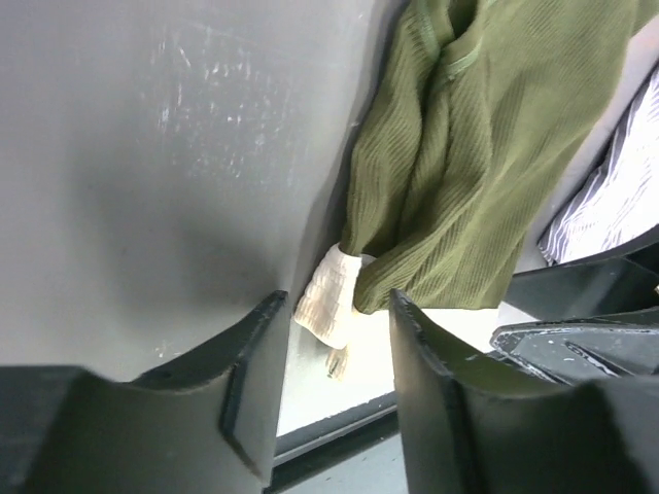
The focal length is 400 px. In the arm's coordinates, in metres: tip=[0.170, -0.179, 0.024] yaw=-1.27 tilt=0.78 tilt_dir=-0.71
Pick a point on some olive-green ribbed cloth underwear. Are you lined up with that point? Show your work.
Olive-green ribbed cloth underwear: at (495, 87)
Going straight down, the gripper lands at: (336, 298)
Gap right in the image ≈ 0.080 m
Gap up in the image ≈ 0.067 m
Image right, in the arm's axes = (cos(yaw), sin(yaw)) = (cos(-1.27), sin(-1.27)) = (0.296, -0.955)
Image up, in the arm's axes = (-sin(yaw), cos(yaw)) = (0.955, 0.296)
Move = gap right * image right + gap up * image up = 0.080 * (0.296, -0.955) + 0.067 * (0.955, 0.296) = (0.088, -0.057) m
New position = tip + move = (0.170, -0.179) + (0.088, -0.057) = (0.258, -0.236) m
Length of the move = sqrt(0.088^2 + (-0.057)^2) = 0.105 m
Lined up (within 0.02 m)? 0.105 >= 0.02, so no
